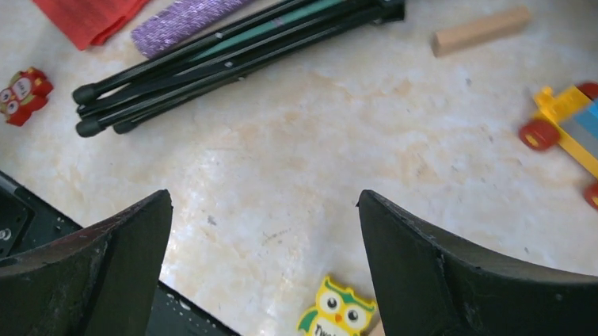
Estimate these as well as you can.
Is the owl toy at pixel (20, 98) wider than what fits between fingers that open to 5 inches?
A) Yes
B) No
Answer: B) No
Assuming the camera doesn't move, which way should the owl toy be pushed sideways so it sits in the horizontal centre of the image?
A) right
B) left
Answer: A) right
